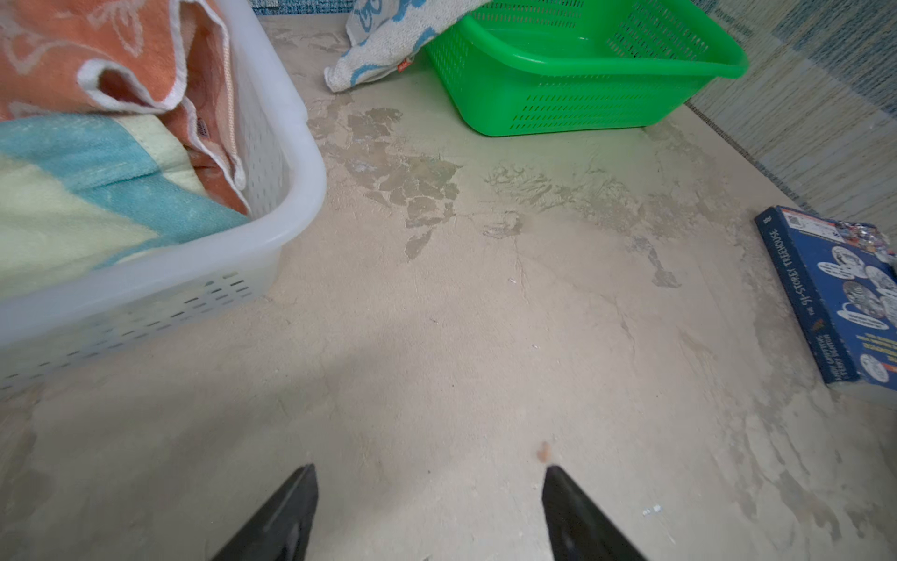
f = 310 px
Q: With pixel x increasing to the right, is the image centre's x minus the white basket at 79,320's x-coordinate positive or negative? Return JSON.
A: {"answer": "positive"}
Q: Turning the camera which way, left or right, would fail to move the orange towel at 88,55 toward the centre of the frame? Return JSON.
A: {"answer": "right"}
